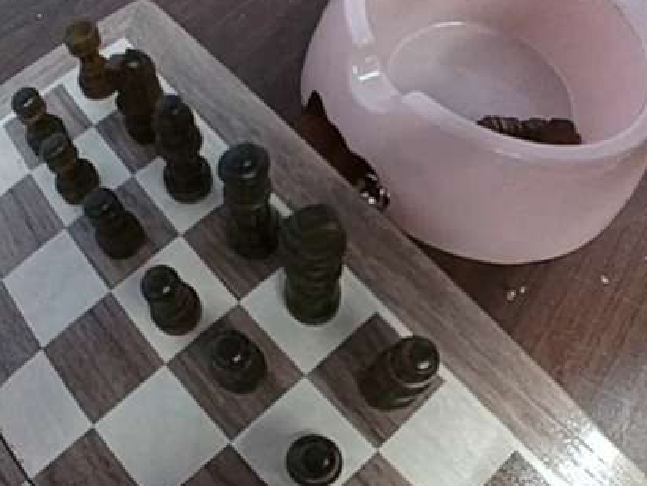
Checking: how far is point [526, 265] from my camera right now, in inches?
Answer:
7.8 inches
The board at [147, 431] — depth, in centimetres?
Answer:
14.5 centimetres
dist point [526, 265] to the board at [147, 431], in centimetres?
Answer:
15.0 centimetres
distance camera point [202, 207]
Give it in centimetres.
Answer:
17.6 centimetres
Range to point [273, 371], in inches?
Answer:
6.1 inches
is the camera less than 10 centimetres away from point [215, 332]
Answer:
nope
